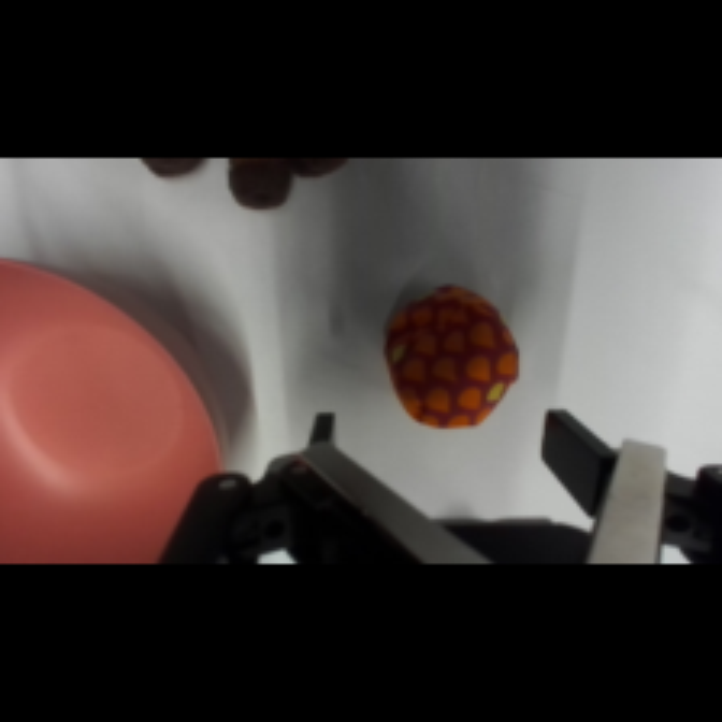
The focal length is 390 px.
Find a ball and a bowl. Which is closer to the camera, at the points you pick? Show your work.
Ball: at (452, 356), depth ≈ 16.4 cm
Bowl: at (88, 436), depth ≈ 22.2 cm
Compare the depths: 16.4 < 22.2
Closer to the camera: ball
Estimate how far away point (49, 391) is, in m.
0.213
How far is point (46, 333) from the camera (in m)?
0.203
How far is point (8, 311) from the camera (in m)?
0.189
